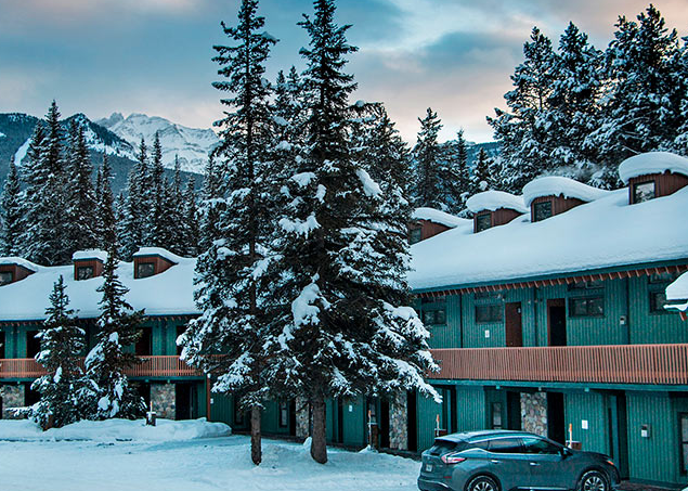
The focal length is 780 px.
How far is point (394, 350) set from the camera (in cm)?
2573

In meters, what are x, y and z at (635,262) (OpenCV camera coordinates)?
(8.71, 0.52, 23.30)

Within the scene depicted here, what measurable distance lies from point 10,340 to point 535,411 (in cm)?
3194

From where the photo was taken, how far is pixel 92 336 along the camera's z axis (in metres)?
44.6

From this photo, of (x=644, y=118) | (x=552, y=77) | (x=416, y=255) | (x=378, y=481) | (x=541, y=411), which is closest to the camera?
(x=378, y=481)

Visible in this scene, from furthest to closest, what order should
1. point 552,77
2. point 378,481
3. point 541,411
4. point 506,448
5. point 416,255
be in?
point 552,77 → point 416,255 → point 541,411 → point 378,481 → point 506,448

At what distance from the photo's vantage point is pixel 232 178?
27292mm

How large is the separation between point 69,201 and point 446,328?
43586mm

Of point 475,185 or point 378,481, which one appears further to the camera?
point 475,185

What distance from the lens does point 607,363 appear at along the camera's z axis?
23.6m

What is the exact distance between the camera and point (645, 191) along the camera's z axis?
92.1 ft

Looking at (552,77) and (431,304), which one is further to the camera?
(552,77)

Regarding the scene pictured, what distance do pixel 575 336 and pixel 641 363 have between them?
4053mm

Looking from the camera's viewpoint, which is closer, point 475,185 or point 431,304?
point 431,304

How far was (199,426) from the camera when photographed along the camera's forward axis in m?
39.0

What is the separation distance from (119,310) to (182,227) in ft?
92.6

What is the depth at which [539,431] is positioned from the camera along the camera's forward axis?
27788 millimetres

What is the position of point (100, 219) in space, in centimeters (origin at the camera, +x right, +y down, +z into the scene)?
(-2095, -224, 6655)

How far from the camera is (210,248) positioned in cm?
2693

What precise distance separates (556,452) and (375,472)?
775 centimetres

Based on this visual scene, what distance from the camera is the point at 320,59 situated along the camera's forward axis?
87.3 ft

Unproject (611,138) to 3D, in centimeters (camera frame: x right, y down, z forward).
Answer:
(1550, -622, 4510)

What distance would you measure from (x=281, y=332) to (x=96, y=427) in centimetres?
1677
